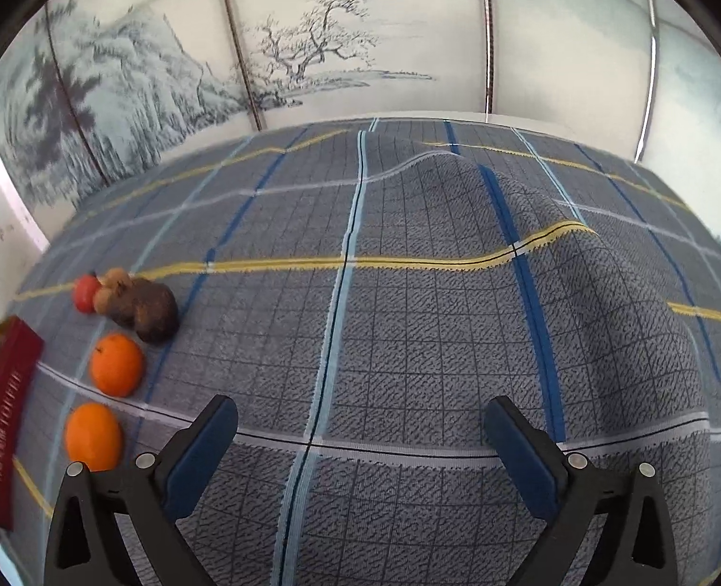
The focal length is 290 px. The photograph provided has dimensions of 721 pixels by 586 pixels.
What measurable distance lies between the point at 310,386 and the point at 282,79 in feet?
1.99

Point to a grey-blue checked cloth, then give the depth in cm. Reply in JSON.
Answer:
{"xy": [407, 322], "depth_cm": 14.2}

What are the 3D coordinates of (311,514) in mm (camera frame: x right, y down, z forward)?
(-19, 83, 87)

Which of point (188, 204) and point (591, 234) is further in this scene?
point (188, 204)

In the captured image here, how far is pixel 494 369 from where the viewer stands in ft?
0.39

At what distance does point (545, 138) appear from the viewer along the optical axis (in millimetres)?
323

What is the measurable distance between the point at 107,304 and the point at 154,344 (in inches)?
2.88

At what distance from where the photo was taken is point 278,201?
240 mm

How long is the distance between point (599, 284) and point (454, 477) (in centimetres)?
10.7

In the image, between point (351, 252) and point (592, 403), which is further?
point (351, 252)

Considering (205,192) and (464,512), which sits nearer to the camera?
(464,512)

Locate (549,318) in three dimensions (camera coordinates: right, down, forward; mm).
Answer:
(93, 11, 123)

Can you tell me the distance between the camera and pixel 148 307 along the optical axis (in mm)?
143

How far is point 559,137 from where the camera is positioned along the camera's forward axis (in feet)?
1.09

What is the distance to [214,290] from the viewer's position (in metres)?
0.18

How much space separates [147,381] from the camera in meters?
0.13

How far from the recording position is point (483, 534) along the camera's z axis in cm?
7.3

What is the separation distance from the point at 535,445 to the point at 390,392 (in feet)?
0.22
